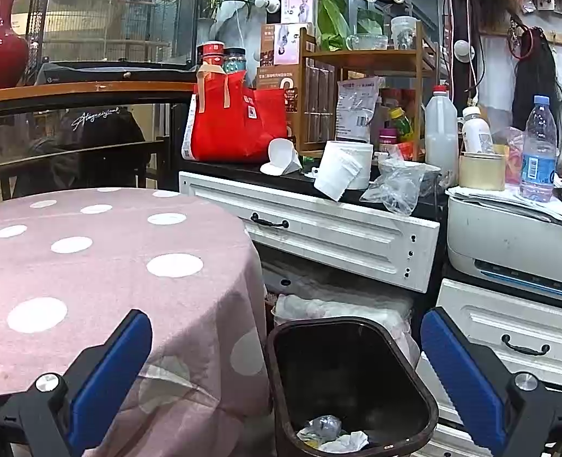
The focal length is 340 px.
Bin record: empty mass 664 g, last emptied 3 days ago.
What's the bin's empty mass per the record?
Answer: 664 g
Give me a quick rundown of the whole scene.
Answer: A cluttered indoor room with a table under a pink polka-dot cloth on the left and an open dark bin on the floor near the middle. Behind them, white drawer fronts sit below a dark counter crowded with a red bag, bottles and other items. Two blue-padded gripper fingers reach in from the lower left and right.
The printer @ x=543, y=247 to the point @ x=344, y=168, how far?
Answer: ~16.4 inches
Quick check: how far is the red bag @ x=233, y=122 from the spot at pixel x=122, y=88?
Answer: About 13.3 inches.
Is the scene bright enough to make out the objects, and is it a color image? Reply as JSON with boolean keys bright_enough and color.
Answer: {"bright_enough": true, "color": true}
